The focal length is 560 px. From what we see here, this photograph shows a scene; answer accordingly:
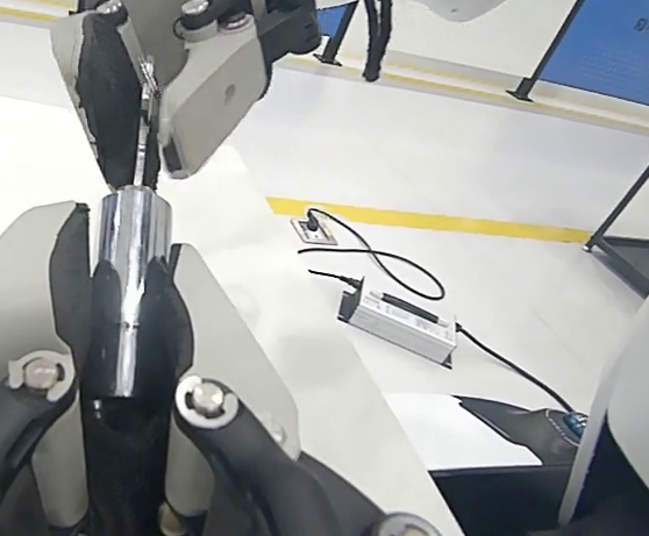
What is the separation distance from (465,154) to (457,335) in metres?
1.50

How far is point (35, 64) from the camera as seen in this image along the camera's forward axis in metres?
2.07

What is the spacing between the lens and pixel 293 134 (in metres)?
2.47

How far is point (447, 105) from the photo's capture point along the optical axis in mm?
3582

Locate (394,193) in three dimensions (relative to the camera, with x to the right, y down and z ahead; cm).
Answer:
(25.9, -28.7, 234.5)

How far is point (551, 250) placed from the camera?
2.46m

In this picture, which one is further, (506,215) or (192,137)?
(506,215)

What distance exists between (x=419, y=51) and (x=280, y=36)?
394.0 cm

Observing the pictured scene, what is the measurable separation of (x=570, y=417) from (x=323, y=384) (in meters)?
0.62

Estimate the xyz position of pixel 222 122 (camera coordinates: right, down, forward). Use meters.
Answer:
(-0.026, -0.039, 0.150)

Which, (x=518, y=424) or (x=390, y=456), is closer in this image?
(x=390, y=456)

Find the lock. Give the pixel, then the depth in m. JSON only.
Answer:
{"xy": [127, 288], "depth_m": 0.111}

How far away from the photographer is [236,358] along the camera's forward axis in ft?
0.32

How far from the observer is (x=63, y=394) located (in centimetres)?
7.9

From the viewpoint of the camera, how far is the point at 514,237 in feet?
7.98

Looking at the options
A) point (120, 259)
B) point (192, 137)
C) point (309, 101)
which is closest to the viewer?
point (120, 259)

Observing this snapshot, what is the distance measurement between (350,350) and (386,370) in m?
1.05

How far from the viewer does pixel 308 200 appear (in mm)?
2042
